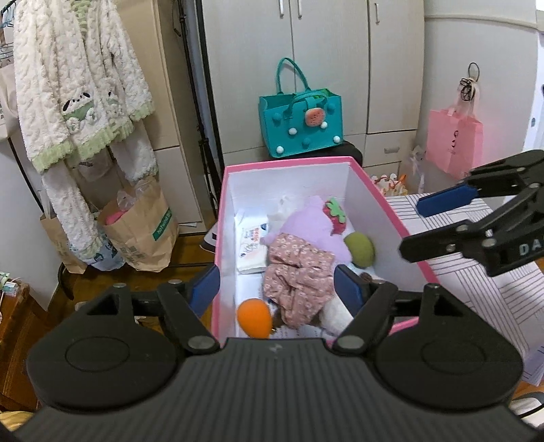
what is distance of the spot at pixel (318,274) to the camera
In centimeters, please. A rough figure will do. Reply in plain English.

It's 26 centimeters away.

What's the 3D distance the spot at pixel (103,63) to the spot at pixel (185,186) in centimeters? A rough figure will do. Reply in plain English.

approx 72 centimeters

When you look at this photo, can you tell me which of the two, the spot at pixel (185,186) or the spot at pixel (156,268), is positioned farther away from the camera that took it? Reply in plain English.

That would be the spot at pixel (185,186).

